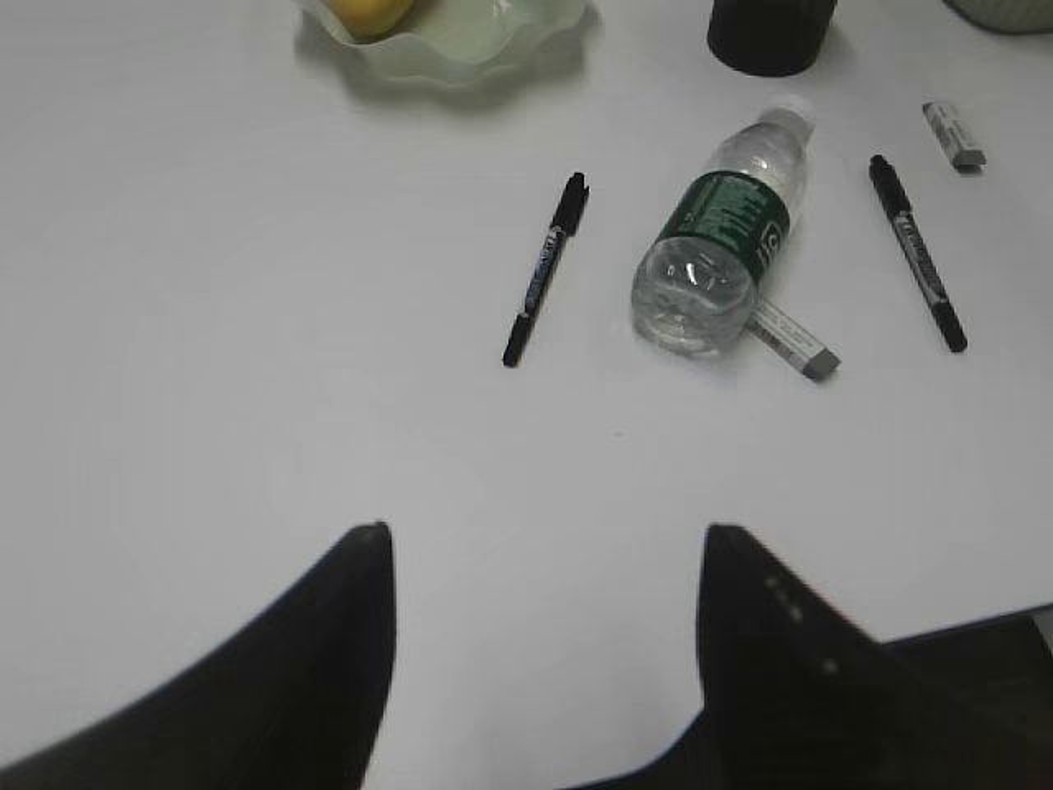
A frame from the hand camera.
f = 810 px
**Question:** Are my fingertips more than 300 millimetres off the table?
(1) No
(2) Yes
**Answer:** (1)

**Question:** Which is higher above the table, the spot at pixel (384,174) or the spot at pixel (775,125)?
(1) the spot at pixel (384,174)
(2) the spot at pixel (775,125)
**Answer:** (2)

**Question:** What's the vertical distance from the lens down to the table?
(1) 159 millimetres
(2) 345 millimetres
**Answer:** (2)

